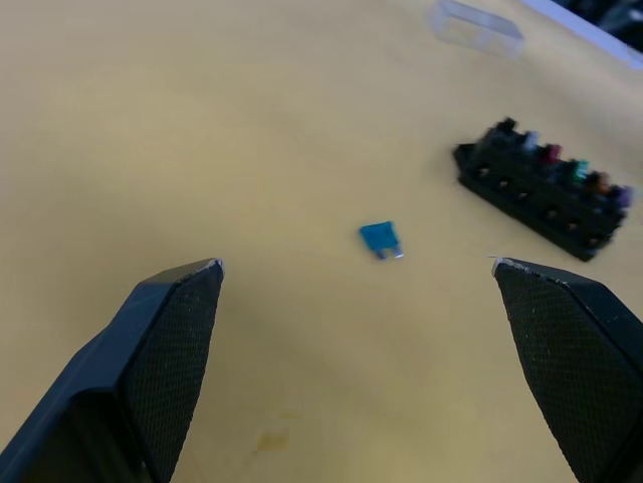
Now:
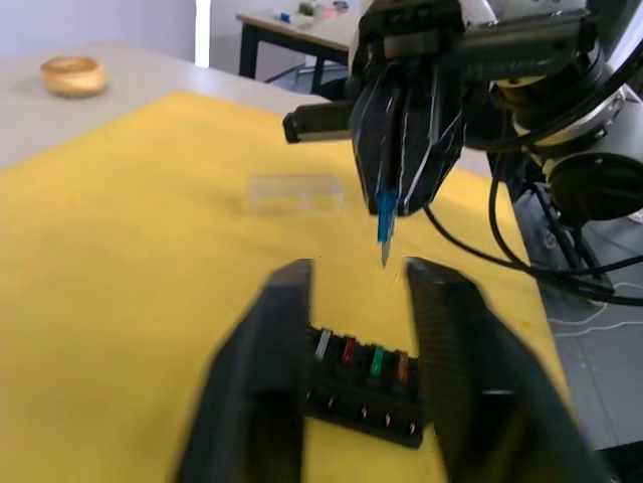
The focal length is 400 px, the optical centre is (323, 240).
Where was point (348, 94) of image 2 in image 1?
out of view
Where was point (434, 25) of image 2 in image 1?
out of view
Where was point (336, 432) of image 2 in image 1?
[513, 230]
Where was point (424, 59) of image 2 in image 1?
out of view
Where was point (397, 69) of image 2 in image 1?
out of view
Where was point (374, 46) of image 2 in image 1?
out of view
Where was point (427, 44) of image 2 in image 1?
out of view
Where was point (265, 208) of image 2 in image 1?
[445, 31]
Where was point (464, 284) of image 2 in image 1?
on the gripper
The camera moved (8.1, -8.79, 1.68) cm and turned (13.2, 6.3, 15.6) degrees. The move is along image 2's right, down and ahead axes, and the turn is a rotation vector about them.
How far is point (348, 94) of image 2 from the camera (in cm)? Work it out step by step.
In image 1: out of view, so can't triangulate
Depth by eye ≈ 16.1 cm
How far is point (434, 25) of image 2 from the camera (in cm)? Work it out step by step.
In image 1: out of view, so can't triangulate
Depth by eye ≈ 14.1 cm
